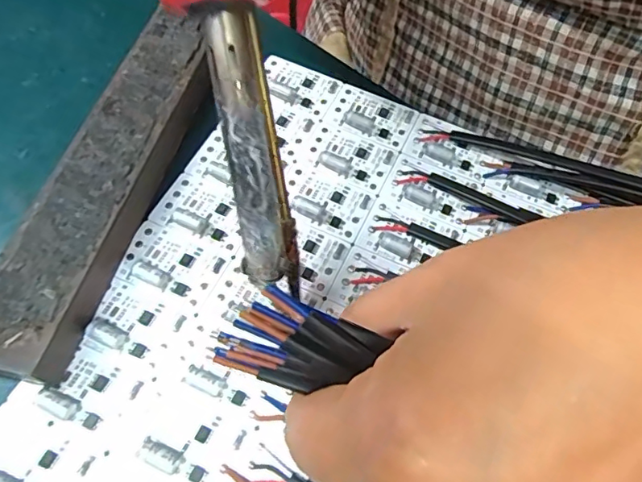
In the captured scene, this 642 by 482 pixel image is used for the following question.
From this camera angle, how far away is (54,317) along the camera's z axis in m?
0.187

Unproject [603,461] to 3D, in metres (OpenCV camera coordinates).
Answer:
(0.057, 0.044, 0.102)

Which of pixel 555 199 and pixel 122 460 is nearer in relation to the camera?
pixel 122 460

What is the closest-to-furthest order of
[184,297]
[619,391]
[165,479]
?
1. [619,391]
2. [165,479]
3. [184,297]

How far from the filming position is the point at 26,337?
7.27 inches

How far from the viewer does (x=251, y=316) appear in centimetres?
13.1

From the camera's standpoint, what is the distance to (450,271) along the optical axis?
131mm

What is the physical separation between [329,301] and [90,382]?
0.282 ft

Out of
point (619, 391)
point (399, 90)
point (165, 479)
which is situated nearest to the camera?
point (619, 391)

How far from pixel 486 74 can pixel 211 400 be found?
0.185m

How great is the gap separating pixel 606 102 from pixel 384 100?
10.0 centimetres

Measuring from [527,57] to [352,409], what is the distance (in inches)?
7.11

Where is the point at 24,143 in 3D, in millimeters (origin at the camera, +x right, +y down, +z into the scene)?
(-126, -43, 244)

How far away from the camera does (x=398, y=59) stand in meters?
0.283

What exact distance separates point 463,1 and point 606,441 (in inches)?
7.86

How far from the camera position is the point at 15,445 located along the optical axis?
0.188 m

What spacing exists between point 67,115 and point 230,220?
94 mm

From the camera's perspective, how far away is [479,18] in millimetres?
229

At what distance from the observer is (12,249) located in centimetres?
19.9

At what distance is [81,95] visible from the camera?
25.7cm

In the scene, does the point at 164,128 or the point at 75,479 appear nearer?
the point at 75,479

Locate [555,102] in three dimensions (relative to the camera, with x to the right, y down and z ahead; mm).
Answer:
(108, -64, 228)

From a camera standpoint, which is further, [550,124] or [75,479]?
[550,124]
